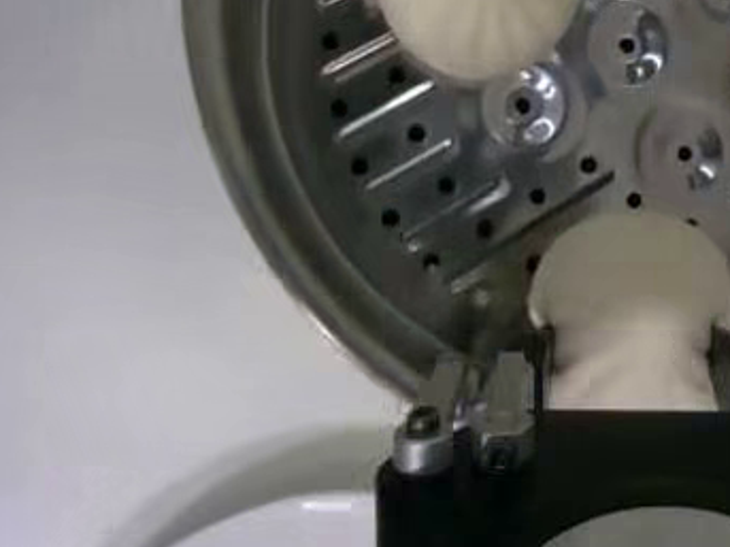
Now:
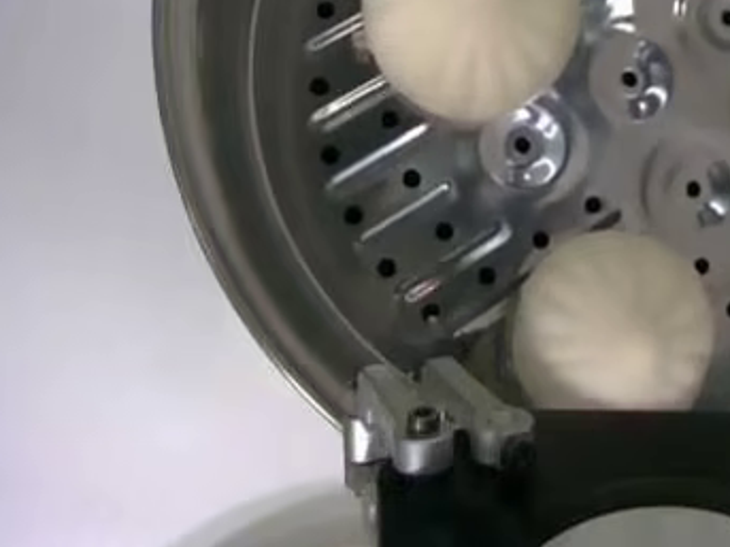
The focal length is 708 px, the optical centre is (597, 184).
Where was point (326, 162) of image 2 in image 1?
[335, 115]
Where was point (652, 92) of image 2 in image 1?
[648, 58]
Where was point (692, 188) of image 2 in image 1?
[683, 152]
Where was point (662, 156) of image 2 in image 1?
[656, 121]
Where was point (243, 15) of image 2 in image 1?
out of view
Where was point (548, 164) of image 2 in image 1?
[546, 124]
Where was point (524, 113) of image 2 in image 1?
[525, 75]
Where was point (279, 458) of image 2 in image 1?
[277, 403]
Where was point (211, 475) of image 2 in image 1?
[211, 417]
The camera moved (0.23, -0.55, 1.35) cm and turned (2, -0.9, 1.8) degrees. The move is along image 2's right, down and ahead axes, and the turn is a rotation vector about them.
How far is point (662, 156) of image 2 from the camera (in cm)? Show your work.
Same point in image 1: (656, 121)
Lens distortion: small
Without the rotation = (656, 121) rotated by (-2, 0.9, -1.8) degrees = (665, 144)
Disparity in y = 144 − 156 = -12 px
Pixels from centre = 144 − 184 = -40 px
Depth = (focal length × move down − pixels from centre × move ahead) ÷ disparity = (708 × (-0.55) − (-40) × 1.35) ÷ (-12) = (-389.4 − (-54)) ÷ (-12) = -335.4 ÷ (-12) = 27.9 cm
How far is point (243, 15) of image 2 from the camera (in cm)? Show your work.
Same point in image 1: out of view, so can't triangulate
Depth ≈ 22.4 cm
